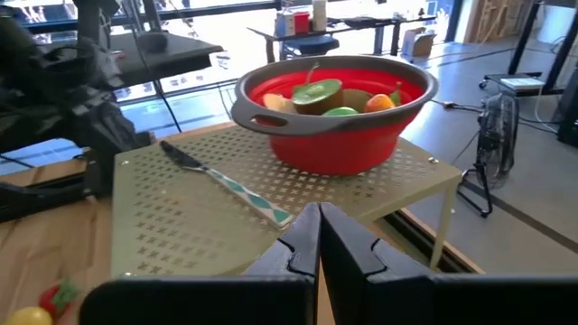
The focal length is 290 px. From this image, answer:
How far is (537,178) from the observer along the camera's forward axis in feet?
6.140

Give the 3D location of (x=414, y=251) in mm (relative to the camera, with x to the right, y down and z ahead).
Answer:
(164, 121, 396)

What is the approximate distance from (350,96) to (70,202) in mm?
523

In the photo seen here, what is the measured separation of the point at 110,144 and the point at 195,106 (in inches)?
115.09

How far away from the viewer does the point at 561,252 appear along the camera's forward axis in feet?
4.561

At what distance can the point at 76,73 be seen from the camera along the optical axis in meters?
0.355

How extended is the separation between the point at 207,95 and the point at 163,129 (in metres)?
0.878

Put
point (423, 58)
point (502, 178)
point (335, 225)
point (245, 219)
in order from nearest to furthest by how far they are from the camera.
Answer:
point (335, 225) < point (245, 219) < point (502, 178) < point (423, 58)

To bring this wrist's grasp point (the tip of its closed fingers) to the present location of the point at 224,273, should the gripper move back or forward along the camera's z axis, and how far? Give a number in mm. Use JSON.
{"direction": "forward", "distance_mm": 92}

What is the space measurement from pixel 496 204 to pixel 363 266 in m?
2.001

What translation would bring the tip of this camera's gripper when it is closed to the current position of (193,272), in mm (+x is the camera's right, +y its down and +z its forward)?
(-81, 58, 93)

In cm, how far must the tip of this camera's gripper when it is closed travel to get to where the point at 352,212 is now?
14.4

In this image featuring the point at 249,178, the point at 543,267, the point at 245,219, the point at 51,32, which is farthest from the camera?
the point at 51,32

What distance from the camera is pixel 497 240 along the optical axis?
146.2 cm

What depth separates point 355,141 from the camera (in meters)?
0.243

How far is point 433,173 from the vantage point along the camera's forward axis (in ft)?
0.947

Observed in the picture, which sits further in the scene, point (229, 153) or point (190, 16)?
point (190, 16)

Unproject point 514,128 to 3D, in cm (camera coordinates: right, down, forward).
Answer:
(124.3, -19.0, 163.7)

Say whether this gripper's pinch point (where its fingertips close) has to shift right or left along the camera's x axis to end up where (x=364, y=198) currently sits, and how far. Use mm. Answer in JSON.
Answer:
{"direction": "right", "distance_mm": 52}

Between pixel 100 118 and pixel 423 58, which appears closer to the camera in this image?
pixel 100 118

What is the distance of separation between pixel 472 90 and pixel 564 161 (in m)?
1.269

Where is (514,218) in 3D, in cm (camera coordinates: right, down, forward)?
(120.4, 30.6, 158.6)

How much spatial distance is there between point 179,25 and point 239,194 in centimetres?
347.0

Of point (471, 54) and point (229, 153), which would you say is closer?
point (229, 153)

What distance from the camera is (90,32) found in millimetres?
492

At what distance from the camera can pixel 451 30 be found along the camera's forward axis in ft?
14.655

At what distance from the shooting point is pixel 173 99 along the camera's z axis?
336.6cm
